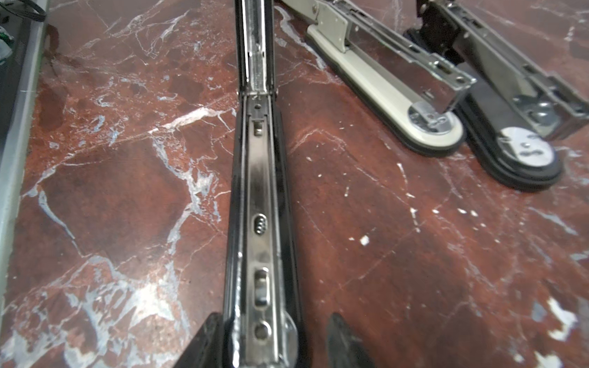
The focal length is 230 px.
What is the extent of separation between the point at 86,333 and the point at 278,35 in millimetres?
251

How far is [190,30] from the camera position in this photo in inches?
9.03

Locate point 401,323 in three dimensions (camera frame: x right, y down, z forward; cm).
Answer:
(4.8, 5.9, 11.1)

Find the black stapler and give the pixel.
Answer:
[260,195]

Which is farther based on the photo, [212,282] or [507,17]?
[507,17]

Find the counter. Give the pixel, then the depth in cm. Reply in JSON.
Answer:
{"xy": [416, 267], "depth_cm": 12.4}

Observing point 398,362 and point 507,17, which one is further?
point 507,17

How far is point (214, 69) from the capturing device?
0.199 metres

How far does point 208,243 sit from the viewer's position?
12.2 centimetres

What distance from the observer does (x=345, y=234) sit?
13.1 cm

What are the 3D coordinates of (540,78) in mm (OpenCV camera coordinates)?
(138, -56, 150)

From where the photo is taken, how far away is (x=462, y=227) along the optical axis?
0.449ft

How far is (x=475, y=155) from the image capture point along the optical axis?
16.2 cm

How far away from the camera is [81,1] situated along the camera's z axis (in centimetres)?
25.6

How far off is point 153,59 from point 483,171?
26.6 centimetres

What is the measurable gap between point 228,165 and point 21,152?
14.7 centimetres

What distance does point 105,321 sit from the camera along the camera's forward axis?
0.100 meters

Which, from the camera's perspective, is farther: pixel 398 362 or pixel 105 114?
pixel 105 114

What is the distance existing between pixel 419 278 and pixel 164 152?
0.164m
